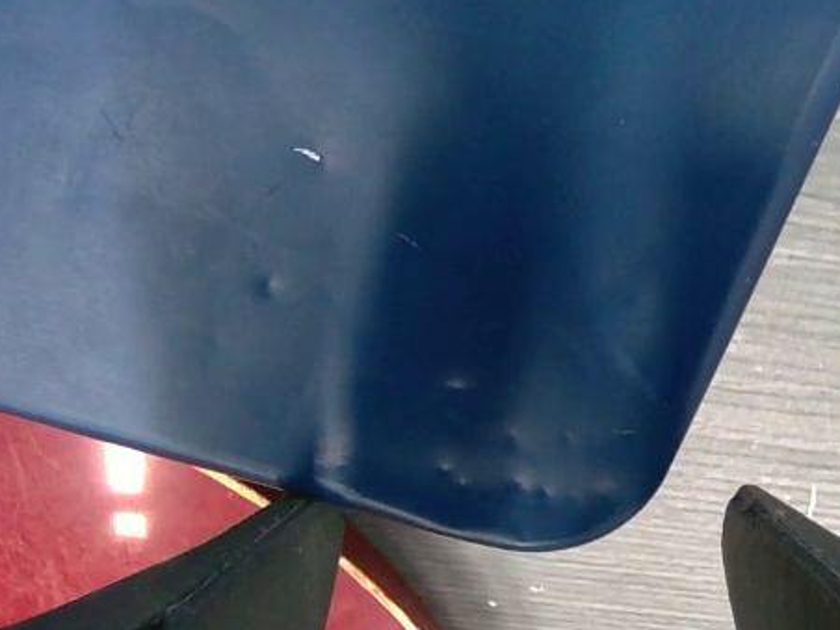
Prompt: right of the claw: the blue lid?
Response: nope

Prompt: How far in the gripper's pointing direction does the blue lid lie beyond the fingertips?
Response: 0.4 inches

